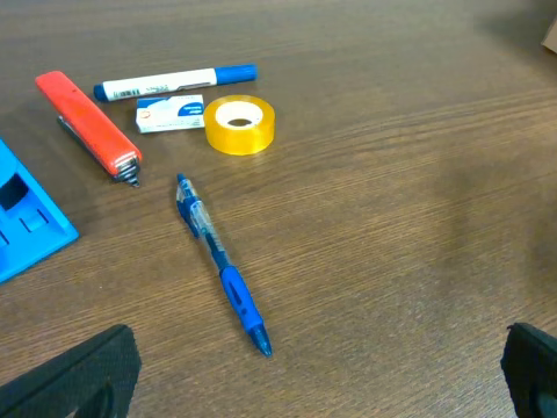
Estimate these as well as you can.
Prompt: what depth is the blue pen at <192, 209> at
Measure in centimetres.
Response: 25.0 centimetres

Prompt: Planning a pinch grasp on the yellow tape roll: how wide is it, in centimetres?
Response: 5.3 centimetres

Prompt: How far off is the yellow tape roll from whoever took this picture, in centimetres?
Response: 30.7 centimetres

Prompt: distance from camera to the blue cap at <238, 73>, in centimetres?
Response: 34.8 centimetres

